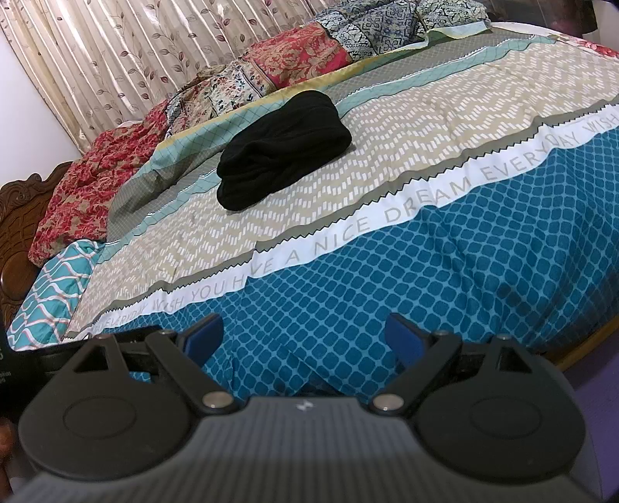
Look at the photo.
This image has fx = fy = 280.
From the look of it, the surface at 214,87 is 87.8 cm from the camera.
The image puts the surface at 133,166 at a depth of 95.4 cm.
The surface at 254,162 lies at roughly 40.7 cm from the camera.
In the depth comparison of the surface at 426,195 and the surface at 133,275, the closer one is the surface at 426,195.
